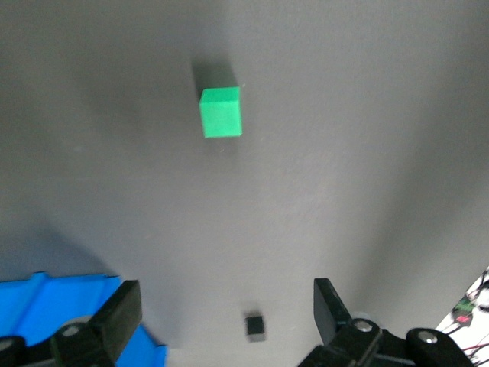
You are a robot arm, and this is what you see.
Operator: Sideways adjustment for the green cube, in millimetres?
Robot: Left 14 millimeters.
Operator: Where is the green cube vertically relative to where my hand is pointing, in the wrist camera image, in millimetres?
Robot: Up 128 millimeters.
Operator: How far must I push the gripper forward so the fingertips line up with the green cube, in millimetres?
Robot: 114 millimeters.
